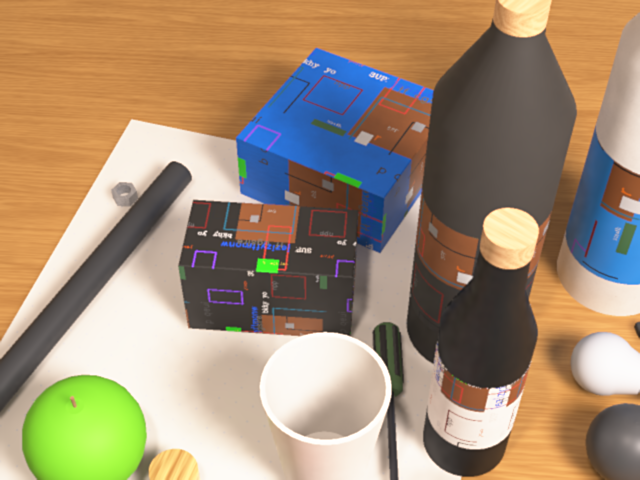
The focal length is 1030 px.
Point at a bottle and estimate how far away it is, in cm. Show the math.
Position in the image: (488, 156)
Endpoints: (423, 174), (556, 189)
Size in the image = sqrt((556 - 423)^2 + (189 - 174)^2) = 134 px
Actual size ≈ 8.4 cm
Depth = focal length * actual size / size in the image = 1030 * 8.4 / 134 = 64.6 cm
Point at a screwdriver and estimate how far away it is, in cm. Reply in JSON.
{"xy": [393, 360], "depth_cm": 76.0}
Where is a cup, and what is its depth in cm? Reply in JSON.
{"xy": [325, 405], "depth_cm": 71.9}
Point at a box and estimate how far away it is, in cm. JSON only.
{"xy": [340, 144], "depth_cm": 83.8}
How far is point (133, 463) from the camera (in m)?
0.68
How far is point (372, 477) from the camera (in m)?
0.72
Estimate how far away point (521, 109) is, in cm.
59.0
